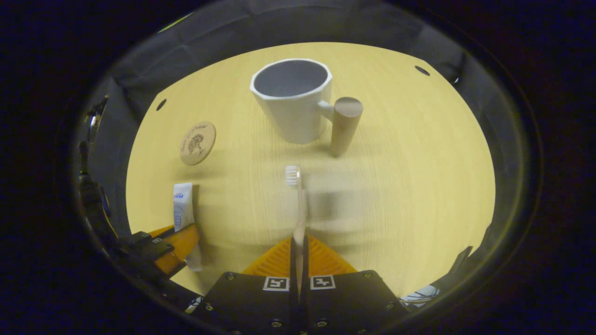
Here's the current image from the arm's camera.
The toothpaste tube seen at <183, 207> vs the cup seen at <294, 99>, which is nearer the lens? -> the cup
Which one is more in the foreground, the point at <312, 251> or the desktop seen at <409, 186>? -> the point at <312, 251>
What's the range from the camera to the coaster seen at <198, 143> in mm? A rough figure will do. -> 235 millimetres
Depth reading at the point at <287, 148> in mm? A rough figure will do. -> 205 millimetres
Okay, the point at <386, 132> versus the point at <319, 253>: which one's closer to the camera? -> the point at <319, 253>
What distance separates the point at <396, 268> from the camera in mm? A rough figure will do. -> 146 millimetres
